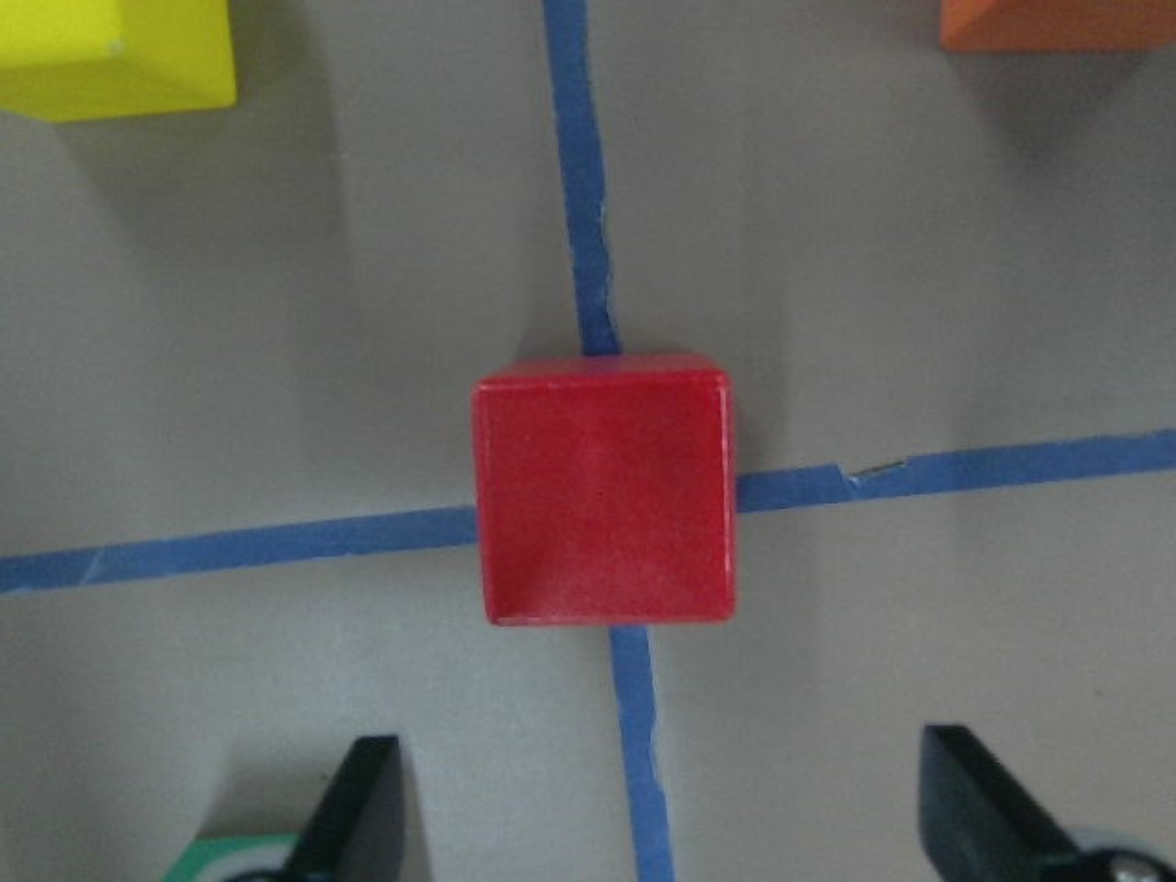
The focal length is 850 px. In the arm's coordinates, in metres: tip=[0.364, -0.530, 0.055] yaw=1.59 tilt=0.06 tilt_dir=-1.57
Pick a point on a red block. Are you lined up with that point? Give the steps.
Red block: at (601, 454)
Where the gripper would land: (651, 641)
Gap right in the image ≈ -0.010 m
Gap up in the image ≈ 0.054 m
Image right, in the arm's axes = (cos(yaw), sin(yaw)) = (cos(1.59), sin(1.59)) = (-0.019, 1.000)
Image up, in the arm's axes = (-sin(yaw), cos(yaw)) = (-1.000, -0.019)
Move = gap right × image right + gap up × image up = -0.010 × (-0.019, 1.000) + 0.054 × (-1.000, -0.019) = (-0.054, -0.011) m
New position = tip + move = (0.364, -0.530) + (-0.054, -0.011) = (0.310, -0.541) m
Distance to move = √((-0.054)² + (-0.011)²) = 0.055 m
Lined up (within 0.02 m)? 0.055 ≥ 0.02, so no
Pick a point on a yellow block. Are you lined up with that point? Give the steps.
Yellow block: at (79, 59)
Where the gripper would land: (651, 641)
Gap right in the image ≈ -0.103 m
Gap up in the image ≈ 0.128 m
Image right, in the arm's axes = (cos(yaw), sin(yaw)) = (cos(1.59), sin(1.59)) = (-0.019, 1.000)
Image up, in the arm's axes = (-sin(yaw), cos(yaw)) = (-1.000, -0.019)
Move = gap right × image right + gap up × image up = -0.103 × (-0.019, 1.000) + 0.128 × (-1.000, -0.019) = (-0.126, -0.105) m
New position = tip + move = (0.364, -0.530) + (-0.126, -0.105) = (0.238, -0.635) m
Distance to move = √((-0.126)² + (-0.105)²) = 0.164 m
Lined up (within 0.02 m)? 0.164 ≥ 0.02, so no
